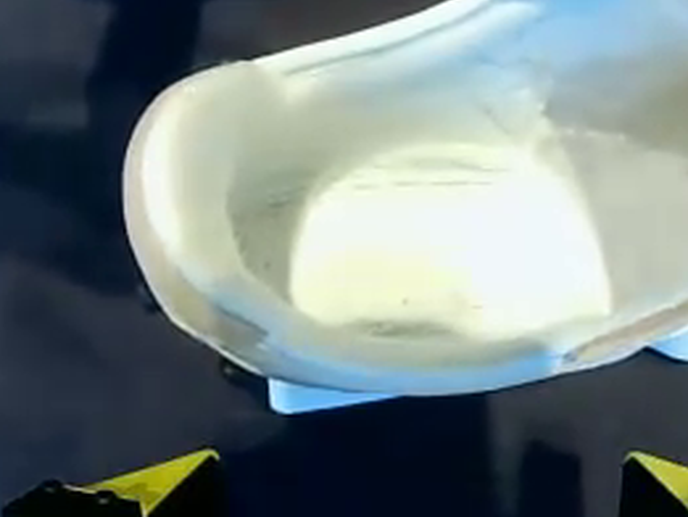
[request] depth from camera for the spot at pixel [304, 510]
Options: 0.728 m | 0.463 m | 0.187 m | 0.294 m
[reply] 0.187 m
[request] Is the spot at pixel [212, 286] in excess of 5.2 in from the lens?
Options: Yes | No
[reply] No
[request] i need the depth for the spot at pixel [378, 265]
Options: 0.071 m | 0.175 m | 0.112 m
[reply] 0.175 m
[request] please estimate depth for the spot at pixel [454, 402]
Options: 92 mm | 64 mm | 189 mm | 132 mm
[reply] 189 mm
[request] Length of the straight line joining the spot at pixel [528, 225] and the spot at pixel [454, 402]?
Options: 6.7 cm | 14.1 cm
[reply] 6.7 cm
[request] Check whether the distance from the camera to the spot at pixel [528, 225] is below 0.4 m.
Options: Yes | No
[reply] Yes
